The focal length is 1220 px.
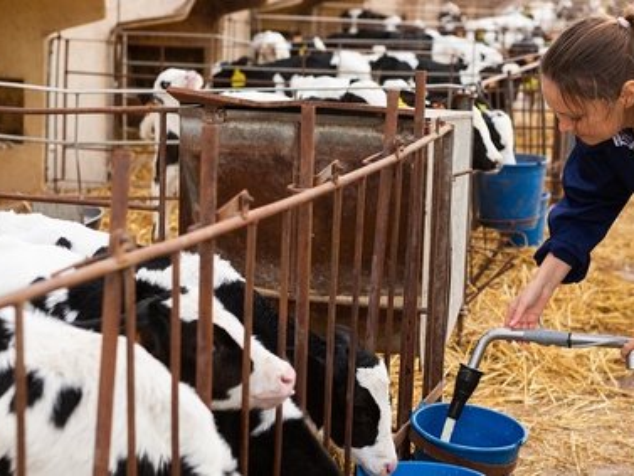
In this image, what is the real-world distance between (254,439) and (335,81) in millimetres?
6489

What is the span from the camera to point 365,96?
28.1 feet

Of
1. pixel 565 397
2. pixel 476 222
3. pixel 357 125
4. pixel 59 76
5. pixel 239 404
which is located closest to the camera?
pixel 239 404

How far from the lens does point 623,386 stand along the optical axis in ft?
21.0

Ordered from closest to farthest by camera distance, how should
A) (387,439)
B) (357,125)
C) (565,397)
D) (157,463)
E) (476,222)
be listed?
(157,463) → (387,439) → (357,125) → (565,397) → (476,222)

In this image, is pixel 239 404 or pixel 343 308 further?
pixel 343 308

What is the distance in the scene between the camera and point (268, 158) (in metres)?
4.87

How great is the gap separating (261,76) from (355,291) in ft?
26.5

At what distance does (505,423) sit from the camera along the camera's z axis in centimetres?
416

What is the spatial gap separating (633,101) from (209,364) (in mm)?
1306

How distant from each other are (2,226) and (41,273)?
0.97 metres

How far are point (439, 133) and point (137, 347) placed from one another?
6.34ft

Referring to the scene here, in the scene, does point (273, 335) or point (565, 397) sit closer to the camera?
point (273, 335)

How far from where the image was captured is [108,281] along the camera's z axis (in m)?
2.26

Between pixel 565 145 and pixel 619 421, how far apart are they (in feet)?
19.3

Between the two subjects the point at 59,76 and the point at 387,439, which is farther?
the point at 59,76

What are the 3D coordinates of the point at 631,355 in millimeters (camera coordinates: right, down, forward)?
(882, 330, 3412)

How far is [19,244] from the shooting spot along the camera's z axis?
454cm

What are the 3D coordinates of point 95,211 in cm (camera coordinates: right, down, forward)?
(-139, -17, 766)

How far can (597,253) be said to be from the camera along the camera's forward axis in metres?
9.74

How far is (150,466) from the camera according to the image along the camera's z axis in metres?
2.79

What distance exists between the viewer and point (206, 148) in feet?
8.45

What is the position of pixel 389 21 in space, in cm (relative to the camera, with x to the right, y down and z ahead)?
(115, -346, 1947)
